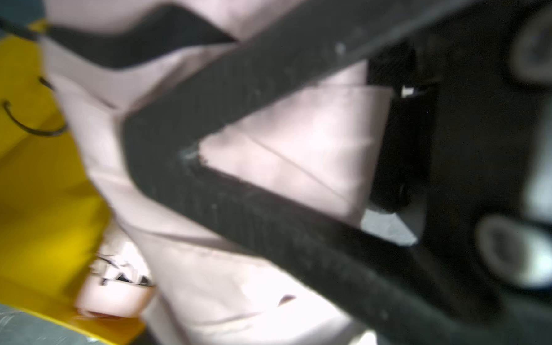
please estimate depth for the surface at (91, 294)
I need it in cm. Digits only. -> 17.9
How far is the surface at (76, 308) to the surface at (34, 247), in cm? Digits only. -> 6.3
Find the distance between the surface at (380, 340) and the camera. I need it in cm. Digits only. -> 5.9
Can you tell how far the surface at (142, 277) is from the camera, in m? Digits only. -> 0.195
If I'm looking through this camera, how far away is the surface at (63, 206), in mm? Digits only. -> 203
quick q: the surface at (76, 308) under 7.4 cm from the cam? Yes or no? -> No
